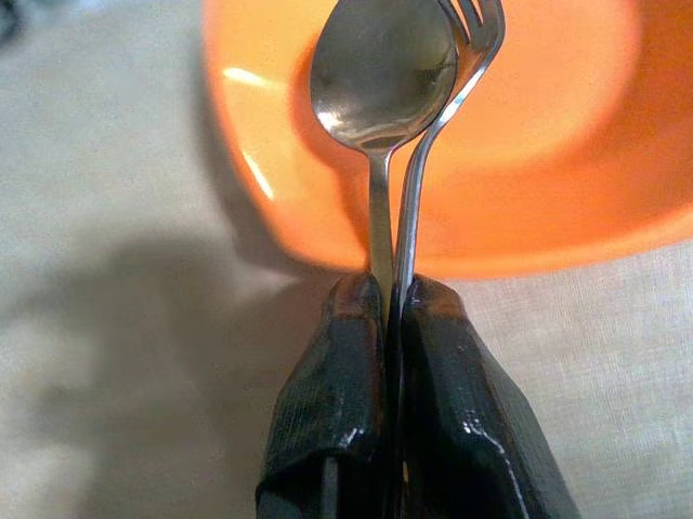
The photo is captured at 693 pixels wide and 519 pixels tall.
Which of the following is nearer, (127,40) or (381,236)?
(381,236)

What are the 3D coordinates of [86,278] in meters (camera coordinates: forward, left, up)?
(0.169, 0.102, -0.007)

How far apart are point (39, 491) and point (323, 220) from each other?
0.113 m

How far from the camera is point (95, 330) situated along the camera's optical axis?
0.154 metres

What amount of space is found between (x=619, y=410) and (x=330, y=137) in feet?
0.369

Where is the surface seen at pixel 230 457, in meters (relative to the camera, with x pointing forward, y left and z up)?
(0.120, 0.033, -0.054)

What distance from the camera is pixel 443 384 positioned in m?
0.063

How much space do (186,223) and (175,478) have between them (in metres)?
0.095

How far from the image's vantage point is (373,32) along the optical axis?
124 millimetres

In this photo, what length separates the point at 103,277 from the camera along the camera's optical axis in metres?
0.168

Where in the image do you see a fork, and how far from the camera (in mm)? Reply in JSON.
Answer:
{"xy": [476, 26], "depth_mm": 111}

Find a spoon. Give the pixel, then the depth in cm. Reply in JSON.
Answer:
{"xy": [381, 76], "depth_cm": 12.3}

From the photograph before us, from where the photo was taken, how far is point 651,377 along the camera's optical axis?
113 mm

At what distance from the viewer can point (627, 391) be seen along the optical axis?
11.2cm

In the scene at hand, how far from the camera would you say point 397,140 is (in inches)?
4.66

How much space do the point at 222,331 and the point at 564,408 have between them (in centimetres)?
10.3

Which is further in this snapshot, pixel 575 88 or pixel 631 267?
pixel 575 88

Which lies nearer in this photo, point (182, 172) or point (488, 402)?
point (488, 402)

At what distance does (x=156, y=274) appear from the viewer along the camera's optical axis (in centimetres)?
16.4
